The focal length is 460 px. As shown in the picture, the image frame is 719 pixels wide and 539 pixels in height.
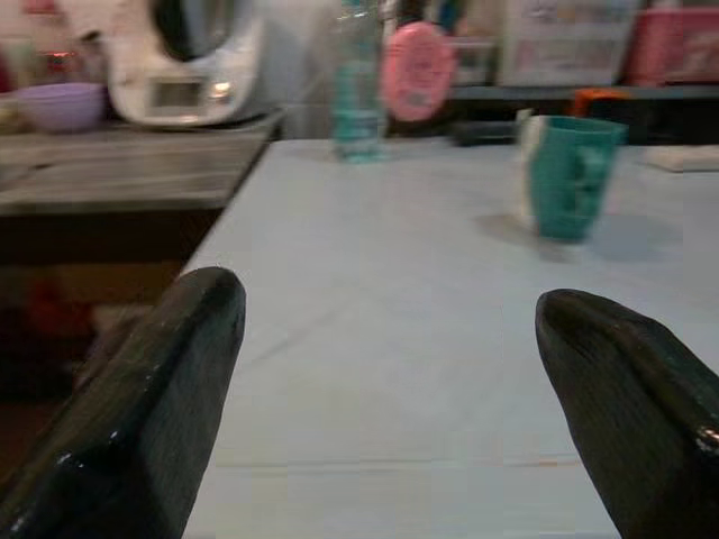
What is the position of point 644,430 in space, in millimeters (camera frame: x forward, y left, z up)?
(67, -41, -24)

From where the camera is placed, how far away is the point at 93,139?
2.636ft

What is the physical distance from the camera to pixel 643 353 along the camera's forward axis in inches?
2.74

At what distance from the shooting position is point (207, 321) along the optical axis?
7.7 centimetres

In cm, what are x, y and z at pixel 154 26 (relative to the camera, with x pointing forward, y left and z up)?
(81.8, 37.7, 43.4)

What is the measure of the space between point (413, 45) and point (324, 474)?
69.7 centimetres

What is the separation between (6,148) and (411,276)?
79.1 cm

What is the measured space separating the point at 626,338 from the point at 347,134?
23.55 inches

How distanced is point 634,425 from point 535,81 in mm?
865

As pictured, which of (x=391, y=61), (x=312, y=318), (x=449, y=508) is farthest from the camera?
(x=391, y=61)

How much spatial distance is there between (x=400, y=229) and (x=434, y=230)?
3.1cm

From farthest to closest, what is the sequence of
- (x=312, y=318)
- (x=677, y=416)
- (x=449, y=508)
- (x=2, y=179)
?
(x=2, y=179) > (x=312, y=318) > (x=449, y=508) > (x=677, y=416)

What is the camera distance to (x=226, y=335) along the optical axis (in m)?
0.089

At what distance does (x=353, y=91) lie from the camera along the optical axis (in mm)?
612

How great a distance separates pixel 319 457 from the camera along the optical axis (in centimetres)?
18.9

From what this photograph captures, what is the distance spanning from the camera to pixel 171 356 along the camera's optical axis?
0.215 ft

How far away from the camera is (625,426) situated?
0.071 m

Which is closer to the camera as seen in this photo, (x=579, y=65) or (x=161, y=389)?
(x=161, y=389)

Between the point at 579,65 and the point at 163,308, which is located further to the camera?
the point at 579,65

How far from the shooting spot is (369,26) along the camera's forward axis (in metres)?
0.590

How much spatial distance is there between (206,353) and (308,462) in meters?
0.128

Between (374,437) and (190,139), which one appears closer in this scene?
(374,437)

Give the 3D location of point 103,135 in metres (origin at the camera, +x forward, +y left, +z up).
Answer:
(0.841, 0.481, 0.244)
